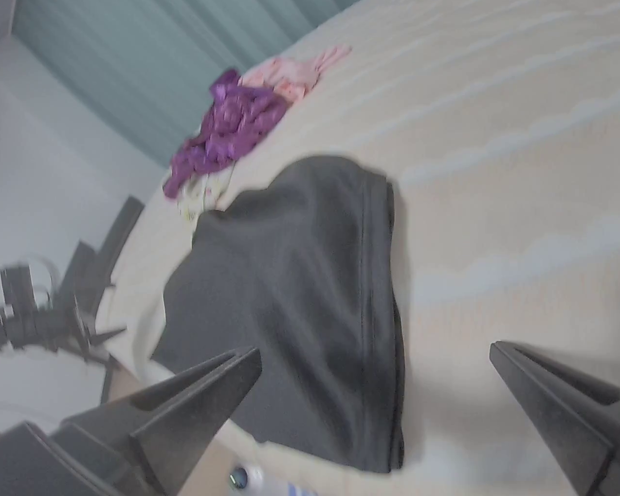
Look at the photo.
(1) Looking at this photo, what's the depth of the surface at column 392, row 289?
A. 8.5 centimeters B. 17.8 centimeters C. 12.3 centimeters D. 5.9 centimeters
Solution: C
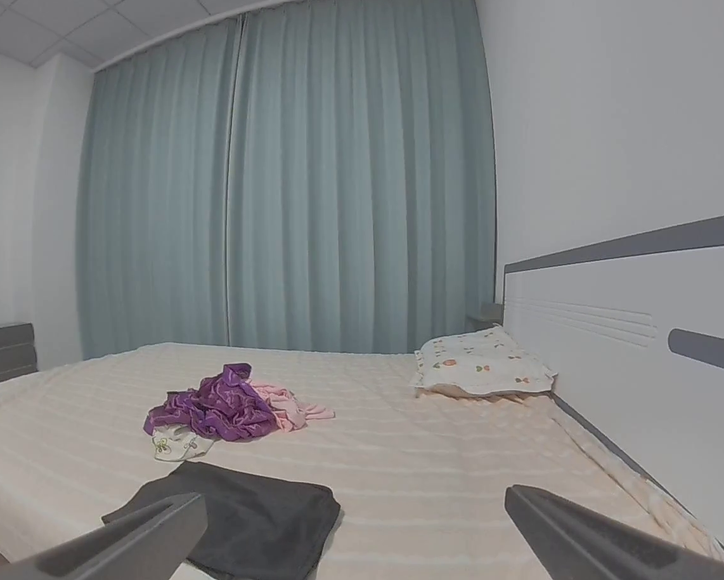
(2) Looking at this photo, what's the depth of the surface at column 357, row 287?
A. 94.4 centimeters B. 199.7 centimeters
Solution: B
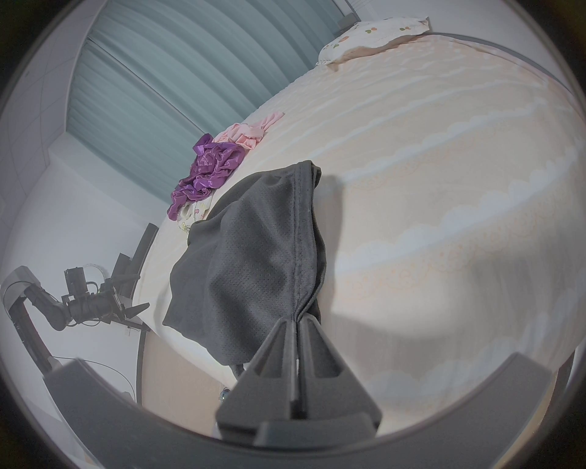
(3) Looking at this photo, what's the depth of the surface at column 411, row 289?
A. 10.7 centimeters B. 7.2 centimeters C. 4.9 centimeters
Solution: B
